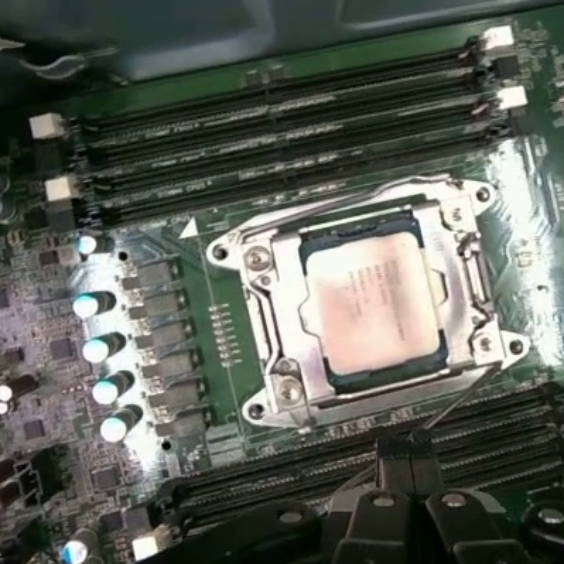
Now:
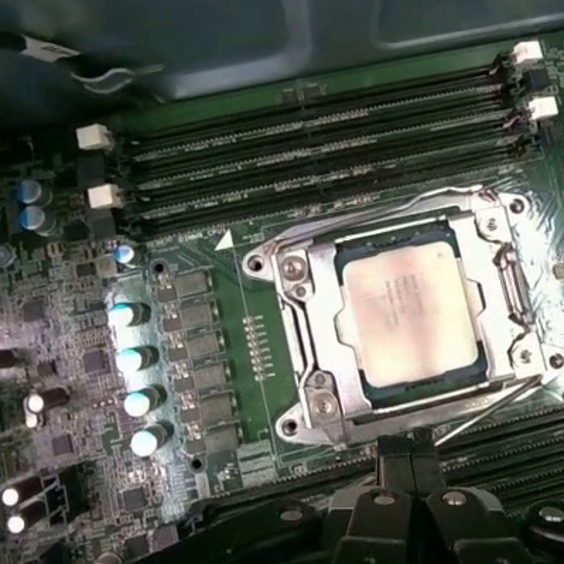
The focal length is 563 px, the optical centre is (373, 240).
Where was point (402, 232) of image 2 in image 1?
[367, 221]
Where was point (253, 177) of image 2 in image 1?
[216, 164]
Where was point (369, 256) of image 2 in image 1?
[334, 246]
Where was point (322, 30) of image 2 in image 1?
[284, 15]
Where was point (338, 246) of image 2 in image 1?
[303, 236]
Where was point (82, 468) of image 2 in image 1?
[55, 451]
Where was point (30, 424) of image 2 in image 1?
[0, 411]
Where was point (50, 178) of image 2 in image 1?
[6, 164]
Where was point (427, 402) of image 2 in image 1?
[390, 387]
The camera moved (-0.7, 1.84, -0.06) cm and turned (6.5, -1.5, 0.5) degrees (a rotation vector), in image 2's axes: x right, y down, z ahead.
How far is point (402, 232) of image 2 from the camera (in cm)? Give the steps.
In image 1: (367, 221)
Lens distortion: small
With the camera's turn undone = (367, 221) rotated by (-6.5, 1.5, -0.5) degrees = (382, 285)
Parallax in y = 285 − 232 = 53 px
Pixels from centre = 285 − 240 = 45 px
Depth = (focal length × move down − pixels from centre × move ahead) / parallax = (563 × 1.84 − 45 × (-0.06)) / 53 = (1035.92 − (-2.7)) / 53 = 1038.62 / 53 = 19.6 cm
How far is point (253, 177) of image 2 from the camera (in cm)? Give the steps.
In image 1: (216, 164)
Lens distortion: small
With the camera's turn undone = (216, 164) rotated by (-6.5, 1.5, -0.5) degrees = (233, 230)
Parallax in y = 230 − 177 = 53 px
Pixels from centre = 230 − 240 = -10 px
Depth = (focal length × move down − pixels from centre × move ahead) / parallax = (563 × 1.84 − (-10) × (-0.06)) / 53 = (1035.92 − 0.6) / 53 = 1035.32 / 53 = 19.5 cm
